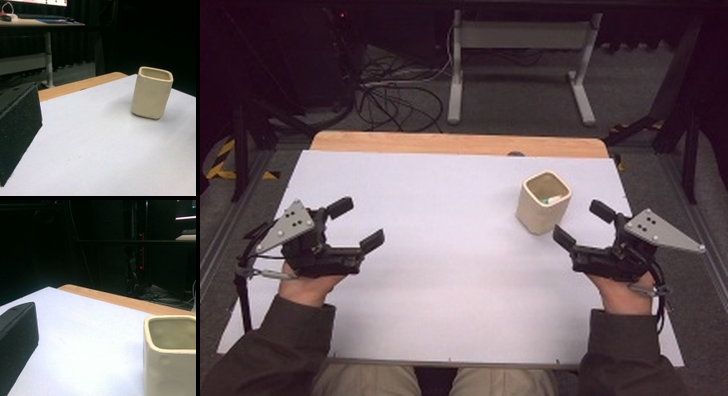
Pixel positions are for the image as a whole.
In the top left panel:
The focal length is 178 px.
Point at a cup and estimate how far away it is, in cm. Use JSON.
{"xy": [151, 92], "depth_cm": 40.8}
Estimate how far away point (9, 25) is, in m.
1.01
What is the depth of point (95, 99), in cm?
51.2
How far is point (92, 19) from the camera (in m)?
2.67
